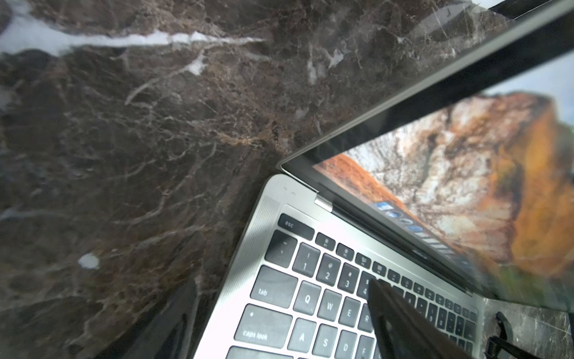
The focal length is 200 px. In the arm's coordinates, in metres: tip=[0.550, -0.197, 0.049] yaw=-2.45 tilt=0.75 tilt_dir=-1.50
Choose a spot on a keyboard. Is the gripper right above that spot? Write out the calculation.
Keyboard: pixel (311, 269)
Spot straight below the gripper: (268, 277)
Gap right in the image ≈ 0.028 m
Gap up in the image ≈ 0.000 m
Image right, in the arm's axes = (cos(yaw), sin(yaw)) = (cos(-2.45), sin(-2.45)) = (-0.770, -0.638)
Image up, in the arm's axes = (-sin(yaw), cos(yaw)) = (0.638, -0.770)
Move = gap right × image right + gap up × image up = 0.028 × (-0.770, -0.638) + 0.000 × (0.638, -0.770) = (-0.022, -0.018) m
Target = tip + move = (0.550, -0.197) + (-0.022, -0.018) = (0.528, -0.215) m
Length of the move = √((-0.022)² + (-0.018)²) = 0.028 m
Lined up (within 0.02 m)? 0.028 ≥ 0.02, so no
